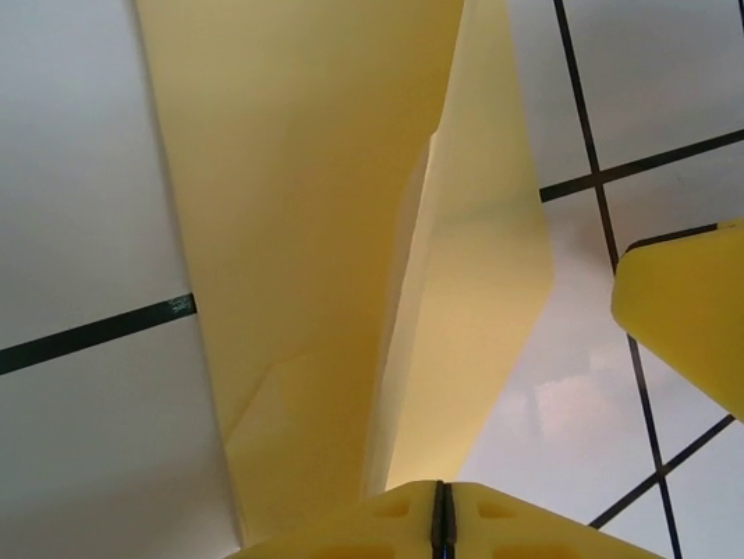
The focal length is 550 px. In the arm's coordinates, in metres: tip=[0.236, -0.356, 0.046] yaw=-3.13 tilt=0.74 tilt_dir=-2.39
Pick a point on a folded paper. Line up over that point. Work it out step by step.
Folded paper: at (343, 219)
Spot straight below the gripper: (353, 459)
Gap right in the image ≈ -0.003 m
Gap up in the image ≈ 0.053 m
Image right, in the arm's axes = (cos(yaw), sin(yaw)) = (cos(-3.13), sin(-3.13)) = (-1.000, -0.012)
Image up, in the arm's axes = (-sin(yaw), cos(yaw)) = (0.012, -1.000)
Move = gap right × image right + gap up × image up = -0.003 × (-1.000, -0.012) + 0.053 × (0.012, -1.000) = (0.004, -0.053) m
Goal = tip + move = (0.236, -0.356) + (0.004, -0.053) = (0.240, -0.409) m
Length of the move = √(0.004² + (-0.053)²) = 0.053 m
Lined up already (within 0.02 m)? 0.053 ≥ 0.02, so no
